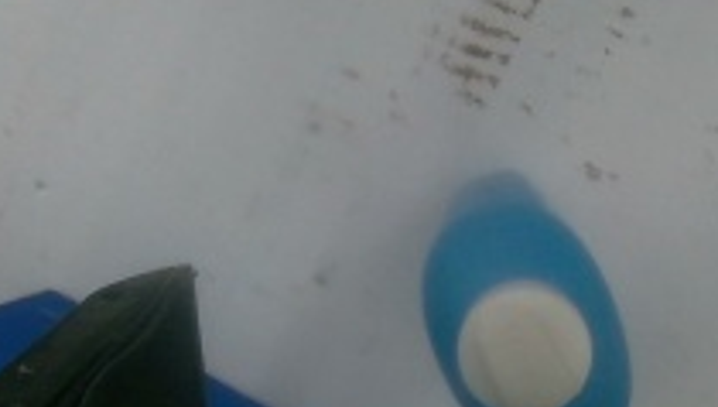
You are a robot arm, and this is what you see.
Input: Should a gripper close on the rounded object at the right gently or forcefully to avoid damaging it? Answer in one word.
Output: Gently
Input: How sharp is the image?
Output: Blurry and soft
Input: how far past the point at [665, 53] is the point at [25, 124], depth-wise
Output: about 6.2 centimetres
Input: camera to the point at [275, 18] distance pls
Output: about 37.4 centimetres
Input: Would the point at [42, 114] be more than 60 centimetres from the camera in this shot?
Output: no
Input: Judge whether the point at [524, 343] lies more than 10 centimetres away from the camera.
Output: yes
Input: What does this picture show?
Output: A blue oval object with a pale round patch sits on a white surface with brown marks, with a dark pointed piece and something blue at the lower left.
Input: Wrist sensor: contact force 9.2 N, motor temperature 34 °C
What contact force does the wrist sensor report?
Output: 9.2 N
